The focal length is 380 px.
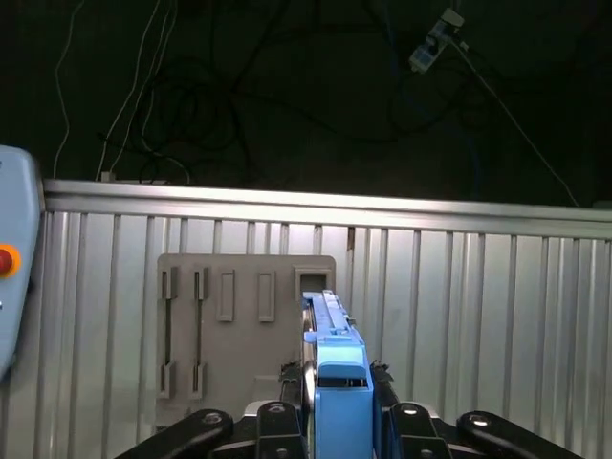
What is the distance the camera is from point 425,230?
0.455m

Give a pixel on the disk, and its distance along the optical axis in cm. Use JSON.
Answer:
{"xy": [335, 367], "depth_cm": 13.4}

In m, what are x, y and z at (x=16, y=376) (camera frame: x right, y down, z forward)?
(-0.340, 0.167, 0.440)

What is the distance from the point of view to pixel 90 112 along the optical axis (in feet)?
4.246

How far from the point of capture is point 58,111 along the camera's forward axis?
1.297 meters

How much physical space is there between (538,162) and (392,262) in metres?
1.113

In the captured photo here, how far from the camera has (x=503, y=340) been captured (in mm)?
455

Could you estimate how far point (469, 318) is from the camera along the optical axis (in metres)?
0.454

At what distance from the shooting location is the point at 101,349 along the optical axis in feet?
1.454

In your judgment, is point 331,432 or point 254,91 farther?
point 254,91

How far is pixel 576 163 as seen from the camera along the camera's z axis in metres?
1.283

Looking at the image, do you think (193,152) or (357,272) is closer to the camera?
(357,272)

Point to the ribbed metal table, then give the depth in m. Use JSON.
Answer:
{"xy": [478, 316], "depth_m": 0.455}

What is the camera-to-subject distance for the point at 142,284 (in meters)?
0.445

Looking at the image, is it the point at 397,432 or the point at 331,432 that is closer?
the point at 397,432

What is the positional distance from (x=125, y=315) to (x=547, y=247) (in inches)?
20.28

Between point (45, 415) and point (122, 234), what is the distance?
0.232 meters

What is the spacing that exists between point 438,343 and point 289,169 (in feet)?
2.996

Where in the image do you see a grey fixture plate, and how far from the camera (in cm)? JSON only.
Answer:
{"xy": [230, 326], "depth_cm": 43.8}

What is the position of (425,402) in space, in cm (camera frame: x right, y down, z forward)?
(14.3, 20.2, 45.1)
